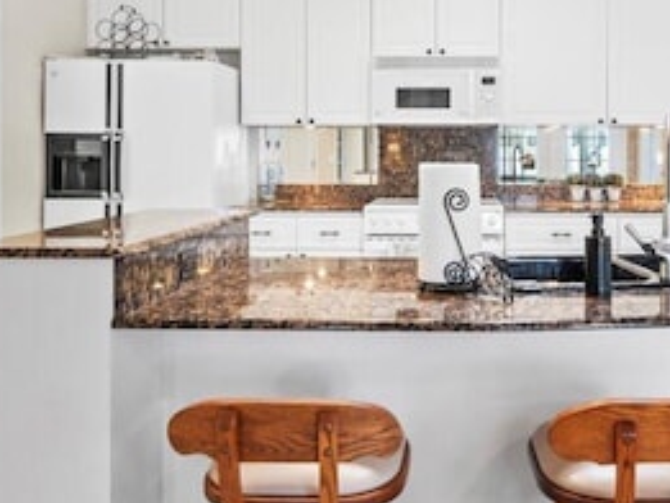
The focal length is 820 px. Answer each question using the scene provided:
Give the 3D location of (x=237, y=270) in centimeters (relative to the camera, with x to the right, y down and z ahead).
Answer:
(-26, 4, 240)

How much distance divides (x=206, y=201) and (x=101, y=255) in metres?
2.62

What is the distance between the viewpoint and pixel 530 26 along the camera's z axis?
4.36m

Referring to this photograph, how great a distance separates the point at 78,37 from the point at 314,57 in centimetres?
132

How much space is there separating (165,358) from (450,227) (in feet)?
2.36

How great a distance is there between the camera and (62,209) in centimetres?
447

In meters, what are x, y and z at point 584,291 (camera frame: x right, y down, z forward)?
(0.61, 0.09, 1.95)

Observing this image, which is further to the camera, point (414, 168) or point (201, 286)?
point (414, 168)

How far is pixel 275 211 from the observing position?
457 centimetres

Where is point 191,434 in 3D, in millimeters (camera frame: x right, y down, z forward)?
(-238, 309, 1531)

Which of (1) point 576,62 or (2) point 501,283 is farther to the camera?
(1) point 576,62

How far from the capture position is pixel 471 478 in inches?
76.7

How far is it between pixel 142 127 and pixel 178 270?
2.38 m

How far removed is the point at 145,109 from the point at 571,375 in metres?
3.02

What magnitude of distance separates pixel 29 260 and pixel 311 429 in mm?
713

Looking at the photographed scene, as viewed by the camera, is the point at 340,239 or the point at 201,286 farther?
the point at 340,239

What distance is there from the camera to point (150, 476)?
1990 millimetres

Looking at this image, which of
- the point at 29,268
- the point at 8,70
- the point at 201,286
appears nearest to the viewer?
the point at 29,268

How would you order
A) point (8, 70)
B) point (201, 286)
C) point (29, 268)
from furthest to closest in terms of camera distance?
point (8, 70) > point (201, 286) > point (29, 268)

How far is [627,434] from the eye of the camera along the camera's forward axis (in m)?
1.37

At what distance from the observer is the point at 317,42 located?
4560 millimetres

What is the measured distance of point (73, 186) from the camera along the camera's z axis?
4441 millimetres

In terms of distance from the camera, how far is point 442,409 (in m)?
1.94
